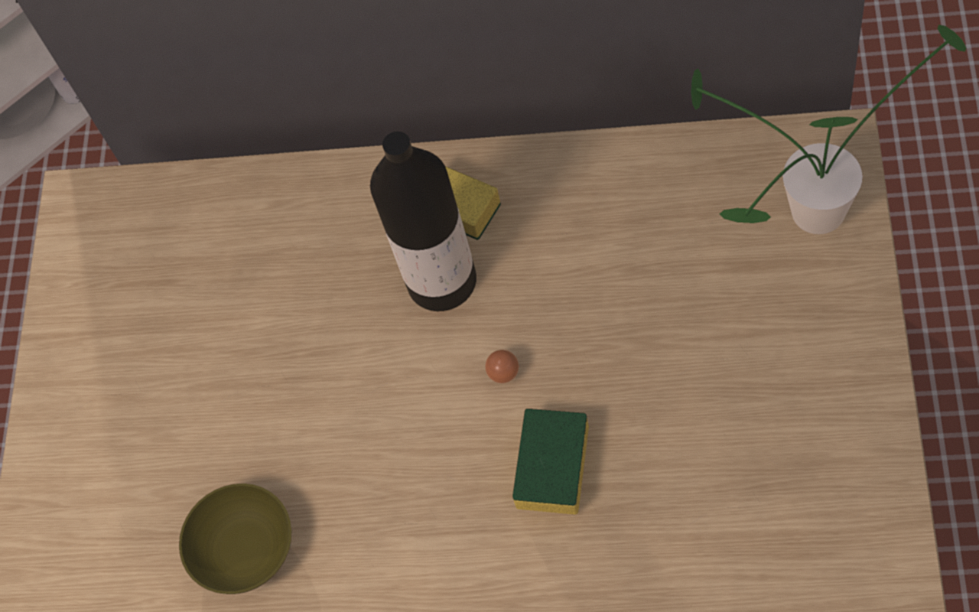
Range to the bowl near (235,538)?
Roughly 5.9 feet from the viewpoint.
The bottle near (423,224) is how far from the camera?
Maybe 5.7 feet.
i need the depth for the sponge near (551,461)
Approximately 5.8 feet.
Which of pixel (437,56) and the ball near (502,366) is at the greater distance from the camera?
Pixel (437,56), by depth.
Depth estimate for pixel (476,23), please.
I'd estimate 6.9 feet.
how far away is the sponge near (551,461) from the ball near (502,366)
About 0.4 feet apart.
Pixel (874,441) is how far from the camera?
Roughly 5.8 feet from the viewpoint.
